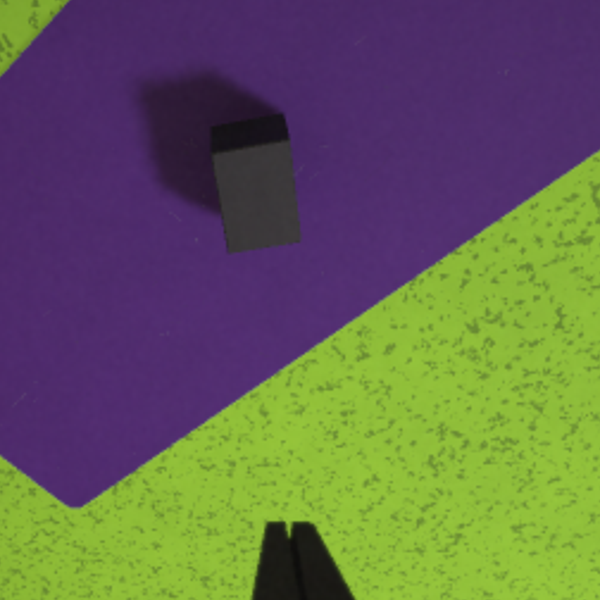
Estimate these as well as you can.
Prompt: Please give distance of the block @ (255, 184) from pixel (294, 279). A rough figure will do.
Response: About 9 centimetres apart.

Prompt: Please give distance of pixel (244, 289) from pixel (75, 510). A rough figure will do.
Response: About 22 centimetres apart.

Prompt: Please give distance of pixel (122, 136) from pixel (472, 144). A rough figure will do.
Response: About 18 centimetres apart.

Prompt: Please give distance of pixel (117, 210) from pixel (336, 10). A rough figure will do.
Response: About 15 centimetres apart.

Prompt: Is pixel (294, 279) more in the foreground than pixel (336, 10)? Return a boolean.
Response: False

